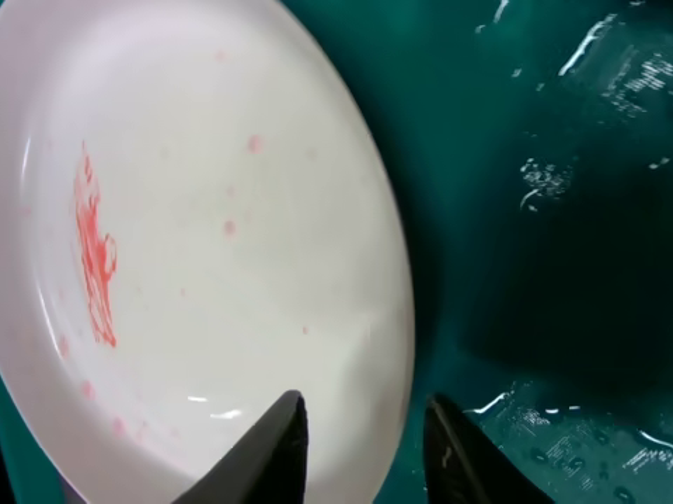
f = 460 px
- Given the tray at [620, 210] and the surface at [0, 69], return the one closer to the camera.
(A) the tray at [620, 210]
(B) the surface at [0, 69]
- A
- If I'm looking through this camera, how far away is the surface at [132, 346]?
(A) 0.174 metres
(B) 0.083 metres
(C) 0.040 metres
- A
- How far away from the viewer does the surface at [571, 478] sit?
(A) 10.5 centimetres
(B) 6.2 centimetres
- A
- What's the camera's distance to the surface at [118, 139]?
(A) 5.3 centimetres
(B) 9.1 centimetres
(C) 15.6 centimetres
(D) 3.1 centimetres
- C
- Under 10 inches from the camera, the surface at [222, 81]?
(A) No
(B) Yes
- B
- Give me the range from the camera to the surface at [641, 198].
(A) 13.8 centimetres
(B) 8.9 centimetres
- B
